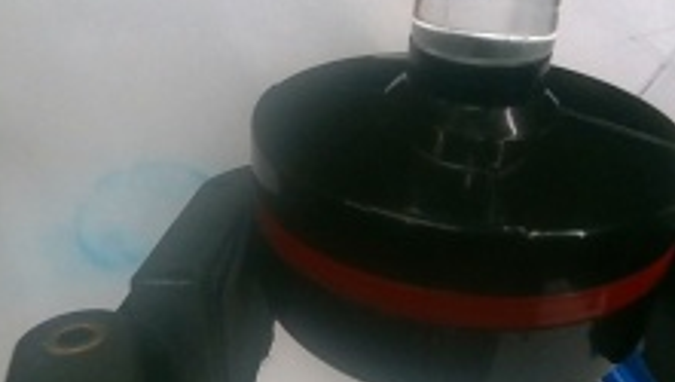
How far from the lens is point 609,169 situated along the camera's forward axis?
0.256 ft

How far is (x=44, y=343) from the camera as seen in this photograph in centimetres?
6.8

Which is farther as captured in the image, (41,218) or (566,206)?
(41,218)

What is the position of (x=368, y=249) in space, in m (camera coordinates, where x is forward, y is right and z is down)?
(0.072, 0.004, 0.006)

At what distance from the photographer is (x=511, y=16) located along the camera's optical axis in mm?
74

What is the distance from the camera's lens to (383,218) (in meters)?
0.07

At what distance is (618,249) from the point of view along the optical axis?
0.07 metres

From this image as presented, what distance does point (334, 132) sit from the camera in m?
0.08

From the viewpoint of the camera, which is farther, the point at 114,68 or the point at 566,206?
the point at 114,68

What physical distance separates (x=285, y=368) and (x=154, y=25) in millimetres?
160

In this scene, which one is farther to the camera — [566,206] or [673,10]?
[673,10]

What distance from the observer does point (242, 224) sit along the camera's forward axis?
0.08 meters

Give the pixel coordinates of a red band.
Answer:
(471, 307)

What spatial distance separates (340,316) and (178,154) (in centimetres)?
16.2

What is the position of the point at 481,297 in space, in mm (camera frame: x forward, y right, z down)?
(70, 16, 12)

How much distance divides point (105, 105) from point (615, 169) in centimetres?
20.2

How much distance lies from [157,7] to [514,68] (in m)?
0.24

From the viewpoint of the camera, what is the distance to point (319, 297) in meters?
0.08
